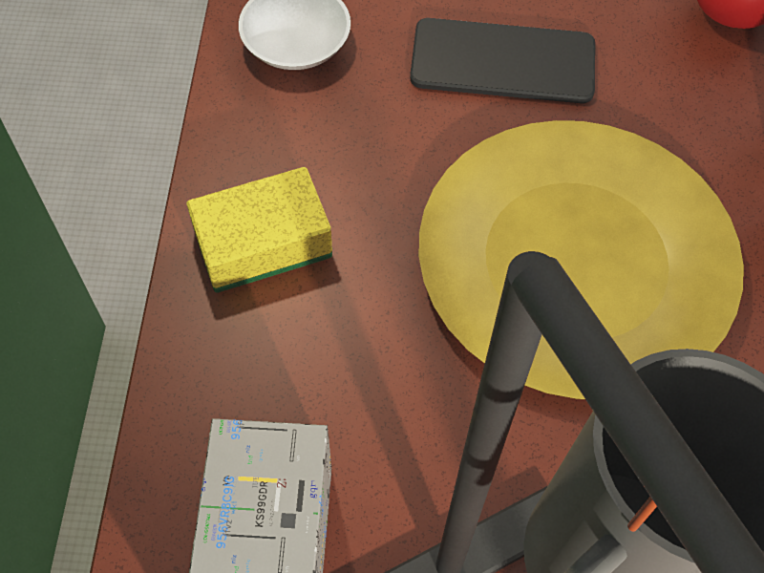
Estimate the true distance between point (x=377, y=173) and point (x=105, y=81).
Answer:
About 52.4 inches.
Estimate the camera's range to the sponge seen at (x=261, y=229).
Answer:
About 27.3 inches.
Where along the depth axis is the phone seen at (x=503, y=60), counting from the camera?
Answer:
About 31.9 inches.
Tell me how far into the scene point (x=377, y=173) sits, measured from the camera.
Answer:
About 30.1 inches.
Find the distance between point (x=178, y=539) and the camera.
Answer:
About 24.8 inches.
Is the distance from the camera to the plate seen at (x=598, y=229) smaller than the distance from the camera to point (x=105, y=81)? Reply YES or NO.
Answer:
YES.
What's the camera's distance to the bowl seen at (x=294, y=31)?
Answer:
About 32.6 inches.
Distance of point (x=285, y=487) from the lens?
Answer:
About 22.3 inches.
